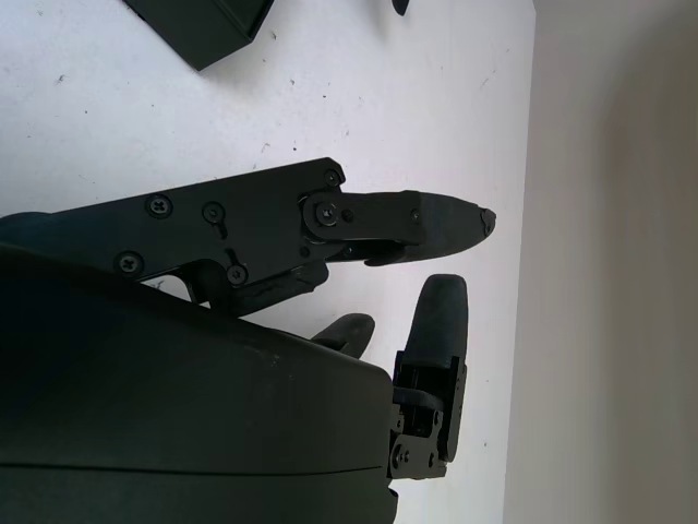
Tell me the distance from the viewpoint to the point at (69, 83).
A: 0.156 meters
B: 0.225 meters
A
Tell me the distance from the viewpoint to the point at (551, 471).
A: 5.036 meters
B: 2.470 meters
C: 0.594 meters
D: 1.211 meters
C
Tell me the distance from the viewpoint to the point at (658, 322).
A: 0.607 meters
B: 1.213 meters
A
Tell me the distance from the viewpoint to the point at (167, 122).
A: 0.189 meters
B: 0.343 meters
A
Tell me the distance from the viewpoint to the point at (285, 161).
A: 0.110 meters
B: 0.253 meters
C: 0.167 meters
B
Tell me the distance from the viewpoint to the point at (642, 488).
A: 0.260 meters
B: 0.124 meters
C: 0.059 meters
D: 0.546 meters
D
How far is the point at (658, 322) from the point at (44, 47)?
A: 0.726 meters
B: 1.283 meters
A
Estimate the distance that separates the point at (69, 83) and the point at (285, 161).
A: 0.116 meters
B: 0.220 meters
A
